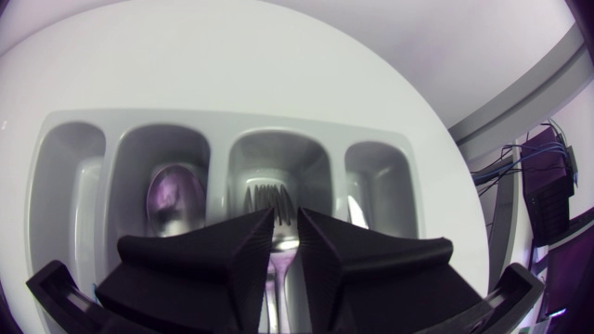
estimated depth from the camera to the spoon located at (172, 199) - 10.7 cm
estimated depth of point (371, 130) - 13.4 cm
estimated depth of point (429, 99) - 50.4 cm
